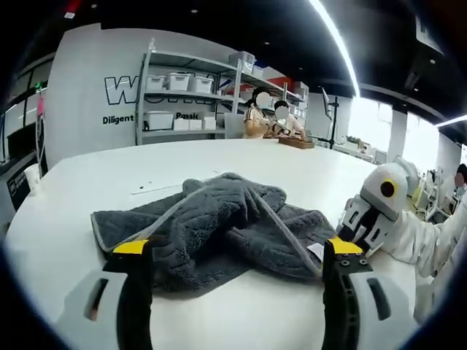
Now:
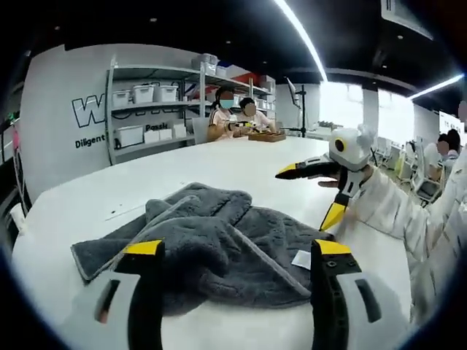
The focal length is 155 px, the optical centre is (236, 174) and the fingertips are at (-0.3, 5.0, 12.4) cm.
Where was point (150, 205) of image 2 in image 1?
[188, 184]
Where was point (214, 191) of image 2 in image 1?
[250, 183]
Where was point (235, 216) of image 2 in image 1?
[271, 209]
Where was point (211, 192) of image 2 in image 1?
[247, 183]
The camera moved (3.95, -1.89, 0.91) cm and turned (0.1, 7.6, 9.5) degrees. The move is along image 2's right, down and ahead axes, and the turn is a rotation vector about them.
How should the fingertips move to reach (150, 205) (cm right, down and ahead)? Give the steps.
Same point in image 1: (188, 184)
Lens distortion: too large to triangulate
Depth ≈ 24.1 cm
Right of the camera ≈ -15.3 cm
Down from the camera ≈ 5.6 cm
From the fingertips = (right, down, depth) - fingertips = (-15.3, 5.6, 24.1) - (-0.3, 5.0, 12.4) = (-15.0, 0.6, 11.7) cm
If I closed now, would that point be between the fingertips? no
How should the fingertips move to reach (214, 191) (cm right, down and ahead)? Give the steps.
Same point in image 1: (250, 183)
Lens distortion: small
Without the rotation = (250, 183) rotated by (-0.1, -7.6, -9.5) degrees = (231, 183)
Shift in x = 231 - 214 = 17 px
Pixels from centre = 231 - 236 = -5 px
Depth = (focal length · move right - pixels from centre · move ahead) / shift = (155 · 3.95 - (-5) · 0.91) / 17 = (612.25 - (-4.55)) / 17 = 616.8 / 17 = 36.3 cm
Right of the camera = (x - centre x) · depth / focal length = (214 - 236) · 36.3 / 155 = -5.2 cm
Down from the camera = (y - centre y) · depth / focal length = (191 - 174) · 36.3 / 155 = 4.0 cm
From the fingertips = (right, down, depth) - fingertips = (-5.2, 4.0, 36.3) - (-0.3, 5.0, 12.4) = (-4.9, -1.0, 23.9) cm
If I closed now, would that point be between the fingertips? no
